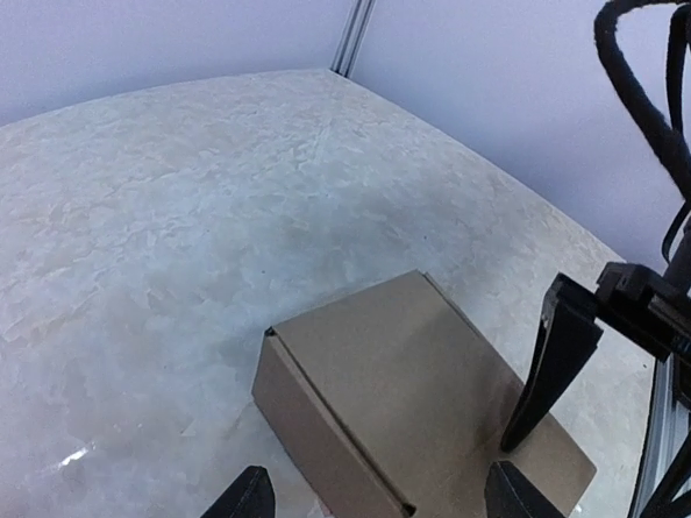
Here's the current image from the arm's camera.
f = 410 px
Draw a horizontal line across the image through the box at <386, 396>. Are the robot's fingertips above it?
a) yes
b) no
b
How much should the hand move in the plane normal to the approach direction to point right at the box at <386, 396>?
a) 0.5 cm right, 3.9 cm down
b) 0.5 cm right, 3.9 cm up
a
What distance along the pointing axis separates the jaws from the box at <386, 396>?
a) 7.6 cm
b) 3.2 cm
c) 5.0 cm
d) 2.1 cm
a
